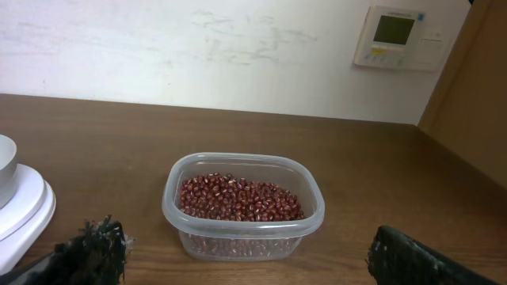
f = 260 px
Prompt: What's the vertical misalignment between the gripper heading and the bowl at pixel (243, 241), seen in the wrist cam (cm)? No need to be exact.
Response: down: 11cm

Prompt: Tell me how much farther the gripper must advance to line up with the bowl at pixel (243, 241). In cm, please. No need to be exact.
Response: 11cm

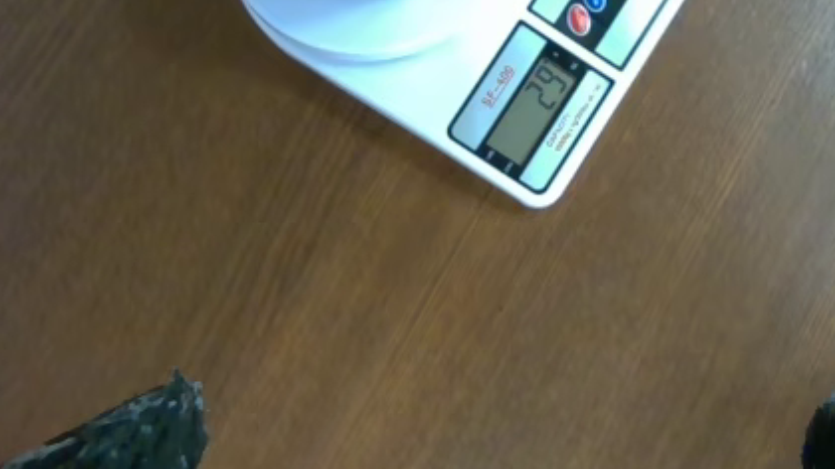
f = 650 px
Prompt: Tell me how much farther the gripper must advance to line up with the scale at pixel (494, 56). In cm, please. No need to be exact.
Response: 24cm

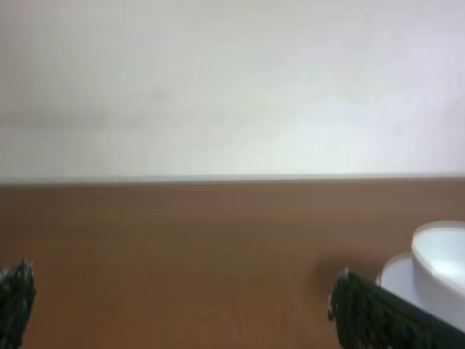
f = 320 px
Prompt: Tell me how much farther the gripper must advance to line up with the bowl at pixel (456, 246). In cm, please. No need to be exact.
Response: 19cm

